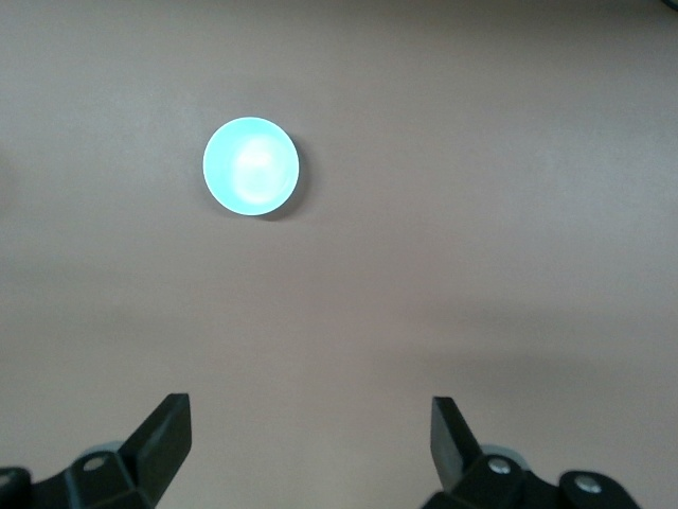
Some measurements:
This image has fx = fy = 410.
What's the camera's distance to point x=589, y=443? 58.8 centimeters
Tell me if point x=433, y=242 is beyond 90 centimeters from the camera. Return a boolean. false
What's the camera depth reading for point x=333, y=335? 57.9 centimeters
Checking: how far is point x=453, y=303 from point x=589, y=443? 29.0 centimeters
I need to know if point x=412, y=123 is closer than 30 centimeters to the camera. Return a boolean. false
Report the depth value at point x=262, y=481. 61.0 centimeters
